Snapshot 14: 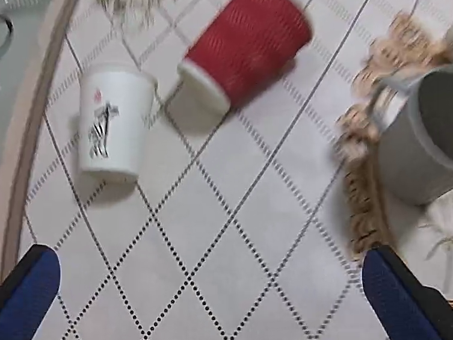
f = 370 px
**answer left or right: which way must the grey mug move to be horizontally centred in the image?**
Left

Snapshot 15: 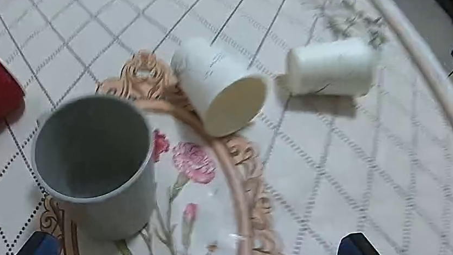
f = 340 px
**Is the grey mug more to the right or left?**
Left

